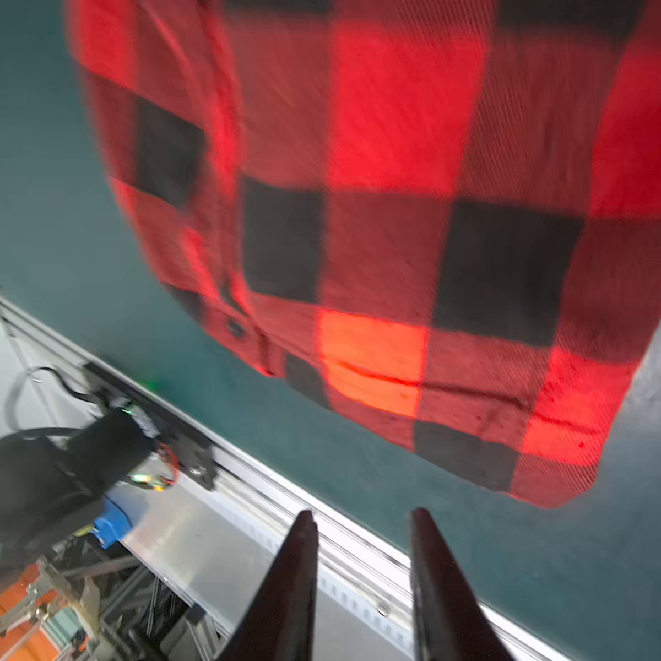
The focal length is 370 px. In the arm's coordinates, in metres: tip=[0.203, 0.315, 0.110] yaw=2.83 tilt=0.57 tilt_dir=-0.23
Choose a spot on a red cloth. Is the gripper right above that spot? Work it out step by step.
Red cloth: at (423, 191)
Spot straight below the gripper: (431, 398)
Error right in the image: about -0.010 m
Error up in the image: about 0.069 m
Image right, in the arm's axes = (cos(yaw), sin(yaw)) = (cos(2.83), sin(2.83)) = (-0.952, 0.307)
Image up, in the arm's axes = (-sin(yaw), cos(yaw)) = (-0.307, -0.952)
Move = error right * image right + error up * image up = -0.010 * (-0.952, 0.307) + 0.069 * (-0.307, -0.952) = (-0.012, -0.069) m
New position = tip + move = (0.203, 0.315) + (-0.012, -0.069) = (0.191, 0.246) m
Distance to move = sqrt((-0.012)^2 + (-0.069)^2) = 0.070 m
Lined up (within 0.02 m)? 0.070 >= 0.02, so no
